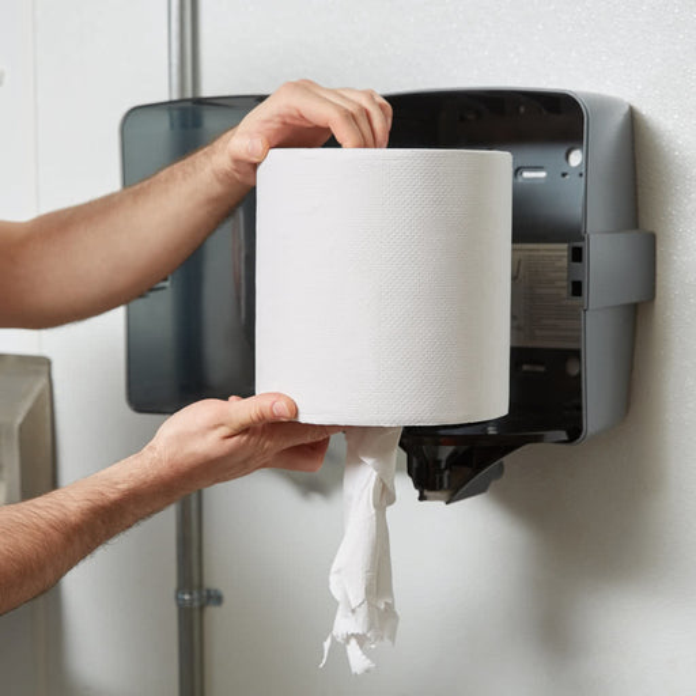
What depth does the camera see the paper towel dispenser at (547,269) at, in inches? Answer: Around 61.3 inches
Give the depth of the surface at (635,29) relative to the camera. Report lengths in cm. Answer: Around 154.7 centimeters
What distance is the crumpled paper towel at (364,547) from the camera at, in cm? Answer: Around 142.6 centimeters
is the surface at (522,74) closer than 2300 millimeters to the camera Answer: Yes
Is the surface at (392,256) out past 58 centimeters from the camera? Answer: Yes
